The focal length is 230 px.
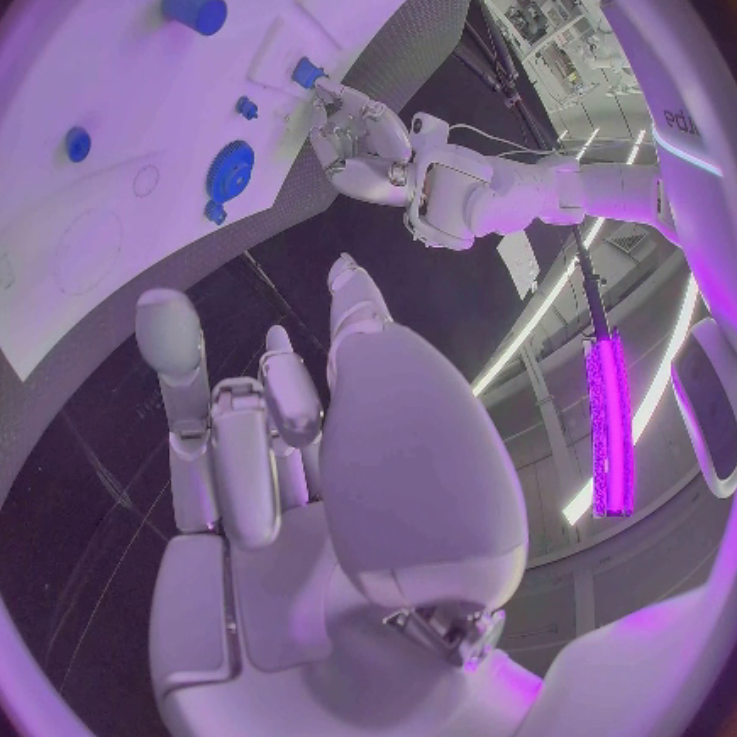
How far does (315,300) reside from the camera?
3.449ft

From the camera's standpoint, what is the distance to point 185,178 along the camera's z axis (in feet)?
0.449

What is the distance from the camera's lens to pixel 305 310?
3.479ft

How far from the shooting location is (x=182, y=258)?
0.702ft

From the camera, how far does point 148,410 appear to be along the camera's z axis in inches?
19.94

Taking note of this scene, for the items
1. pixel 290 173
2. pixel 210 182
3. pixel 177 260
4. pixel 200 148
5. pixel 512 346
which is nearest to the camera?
pixel 200 148

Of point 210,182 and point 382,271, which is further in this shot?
point 382,271

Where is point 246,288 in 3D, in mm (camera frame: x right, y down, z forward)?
(-546, -290, 910)

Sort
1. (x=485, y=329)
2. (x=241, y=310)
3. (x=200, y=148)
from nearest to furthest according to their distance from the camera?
(x=200, y=148)
(x=241, y=310)
(x=485, y=329)

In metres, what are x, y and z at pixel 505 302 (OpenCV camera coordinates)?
(0.747, -0.280, 1.100)

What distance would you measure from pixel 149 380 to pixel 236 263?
21.96 inches

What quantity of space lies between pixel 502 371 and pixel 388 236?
2.401m

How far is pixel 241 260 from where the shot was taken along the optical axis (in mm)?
900

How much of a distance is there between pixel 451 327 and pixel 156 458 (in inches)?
52.29

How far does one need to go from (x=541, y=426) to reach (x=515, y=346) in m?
0.865

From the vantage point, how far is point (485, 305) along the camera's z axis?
1.104 meters

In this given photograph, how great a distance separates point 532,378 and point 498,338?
5.200 feet

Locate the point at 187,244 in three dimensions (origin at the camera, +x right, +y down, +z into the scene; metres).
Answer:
(-0.218, -0.122, 0.206)

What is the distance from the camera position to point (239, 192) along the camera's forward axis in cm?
20.2

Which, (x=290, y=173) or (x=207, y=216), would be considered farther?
(x=290, y=173)

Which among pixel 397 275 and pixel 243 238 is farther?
pixel 397 275

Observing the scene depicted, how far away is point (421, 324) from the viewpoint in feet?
3.708

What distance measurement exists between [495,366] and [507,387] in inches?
22.37
